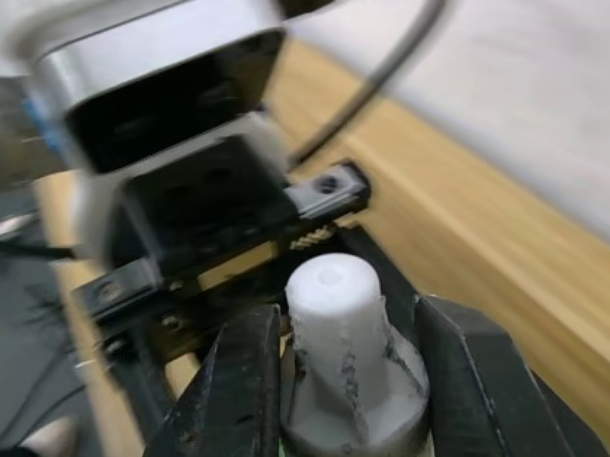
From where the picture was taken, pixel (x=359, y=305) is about 80 mm away.
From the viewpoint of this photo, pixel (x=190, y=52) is 98 mm away.
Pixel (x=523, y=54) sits 365 mm from the camera.
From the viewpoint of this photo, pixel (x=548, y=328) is 313 mm away.
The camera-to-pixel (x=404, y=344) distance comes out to 92 mm.
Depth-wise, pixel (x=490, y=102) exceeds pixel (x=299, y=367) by 335 mm.
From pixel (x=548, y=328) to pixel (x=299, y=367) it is 265 mm.
